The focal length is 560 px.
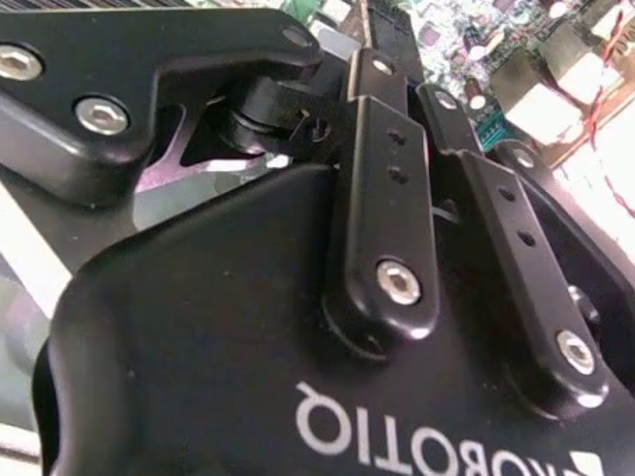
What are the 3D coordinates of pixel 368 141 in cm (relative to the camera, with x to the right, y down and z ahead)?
(0.8, -1.5, 8.7)

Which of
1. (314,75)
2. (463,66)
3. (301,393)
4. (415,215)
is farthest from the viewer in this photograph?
(463,66)

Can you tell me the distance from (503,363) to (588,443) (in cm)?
1.4

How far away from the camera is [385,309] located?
62 millimetres

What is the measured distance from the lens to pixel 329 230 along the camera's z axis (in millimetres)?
77

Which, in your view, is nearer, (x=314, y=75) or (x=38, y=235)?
(x=38, y=235)

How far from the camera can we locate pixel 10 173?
72 millimetres

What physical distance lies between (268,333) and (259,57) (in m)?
0.058

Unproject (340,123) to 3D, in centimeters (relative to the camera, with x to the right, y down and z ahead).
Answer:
(0.4, -2.1, 10.1)

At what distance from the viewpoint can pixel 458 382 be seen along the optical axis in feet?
0.221

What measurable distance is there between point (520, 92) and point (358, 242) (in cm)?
15.5

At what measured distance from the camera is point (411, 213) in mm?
79

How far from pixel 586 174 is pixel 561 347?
0.144 m

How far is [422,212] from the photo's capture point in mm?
80

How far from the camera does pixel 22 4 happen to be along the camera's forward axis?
199mm

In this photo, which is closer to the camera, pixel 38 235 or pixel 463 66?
pixel 38 235

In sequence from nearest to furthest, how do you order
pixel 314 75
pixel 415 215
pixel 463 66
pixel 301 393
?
pixel 301 393 < pixel 415 215 < pixel 314 75 < pixel 463 66

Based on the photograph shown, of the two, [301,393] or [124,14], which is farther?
[124,14]

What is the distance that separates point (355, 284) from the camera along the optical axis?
0.208ft

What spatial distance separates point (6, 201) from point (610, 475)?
0.083m

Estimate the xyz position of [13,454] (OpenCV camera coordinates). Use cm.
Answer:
(-7.1, 5.0, 12.7)

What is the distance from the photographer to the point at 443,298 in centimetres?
7.8

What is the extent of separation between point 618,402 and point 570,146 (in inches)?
5.72
